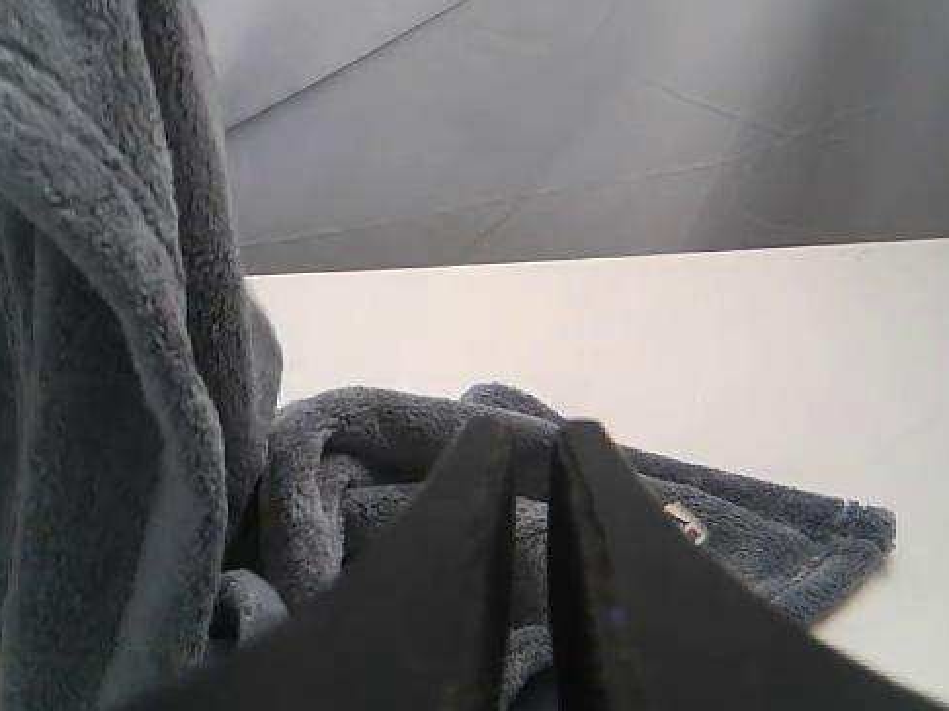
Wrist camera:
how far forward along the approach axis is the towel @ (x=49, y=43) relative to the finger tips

Approximately 5 centimetres

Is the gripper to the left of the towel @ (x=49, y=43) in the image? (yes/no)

No

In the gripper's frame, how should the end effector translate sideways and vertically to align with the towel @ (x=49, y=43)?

Left: 7 centimetres, then up: 5 centimetres

